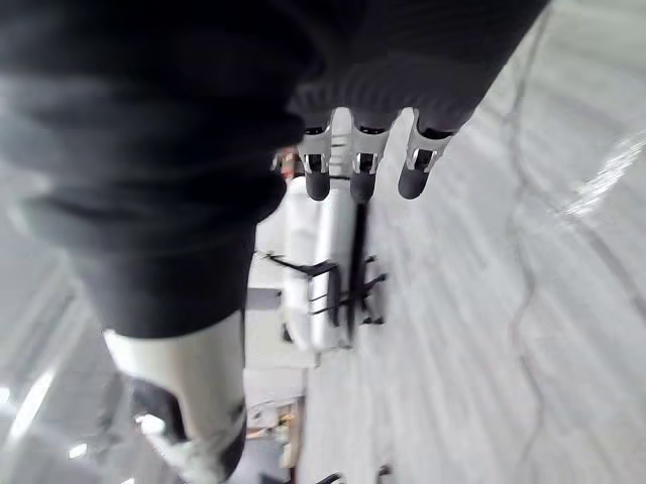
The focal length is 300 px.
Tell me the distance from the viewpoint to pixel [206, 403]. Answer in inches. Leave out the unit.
3.3

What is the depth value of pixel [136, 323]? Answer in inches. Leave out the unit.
2.7

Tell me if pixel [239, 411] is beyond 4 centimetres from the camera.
Yes.

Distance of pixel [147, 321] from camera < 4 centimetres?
No.

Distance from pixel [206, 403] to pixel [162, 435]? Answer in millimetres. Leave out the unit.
15

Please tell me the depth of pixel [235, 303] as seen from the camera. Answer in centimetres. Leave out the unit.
7.9

